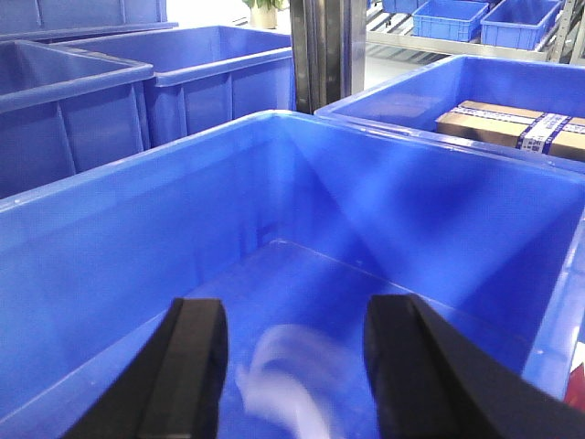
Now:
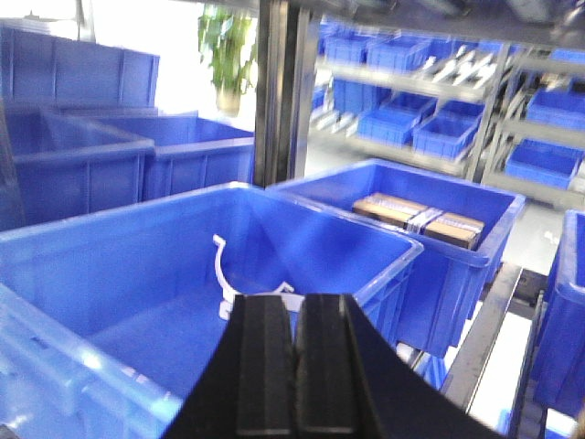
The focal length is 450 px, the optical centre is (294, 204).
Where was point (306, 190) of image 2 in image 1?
[372, 108]
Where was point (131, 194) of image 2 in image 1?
[132, 137]
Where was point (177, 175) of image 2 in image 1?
[194, 105]
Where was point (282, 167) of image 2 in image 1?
[334, 79]
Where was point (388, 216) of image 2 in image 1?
[491, 131]
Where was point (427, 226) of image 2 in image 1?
[554, 139]
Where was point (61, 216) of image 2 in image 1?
[39, 180]
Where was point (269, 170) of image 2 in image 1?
[316, 85]
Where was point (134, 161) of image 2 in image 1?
[129, 94]
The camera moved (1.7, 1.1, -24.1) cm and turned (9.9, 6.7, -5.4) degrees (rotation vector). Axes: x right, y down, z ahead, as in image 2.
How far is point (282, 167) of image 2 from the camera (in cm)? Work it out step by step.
Match in image 1: (334, 79)
Lens distortion: small
Without the rotation = (334, 79) rotated by (-9.9, -6.7, 5.4) degrees = (288, 162)
Parallax in x = 288 − 282 = 6 px, too small to triangulate
Depth ≈ 106.2 cm
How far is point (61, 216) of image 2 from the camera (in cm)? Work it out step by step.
Match in image 1: (39, 180)
Lens distortion: small
Without the rotation = (39, 180) rotated by (-9.9, -6.7, 5.4) degrees = (-36, 231)
Parallax in x = -36 − 61 = -97 px
Pixels from centre = -36 − 294 = -330 px
Depth = (focal length × move right − pixels from centre × move ahead) ÷ parallax = (450 × 1.7 − (-330) × (-24.1)) ÷ (-97) = (765 − 7953) ÷ (-97) = -7188 ÷ (-97) = 74.1 cm
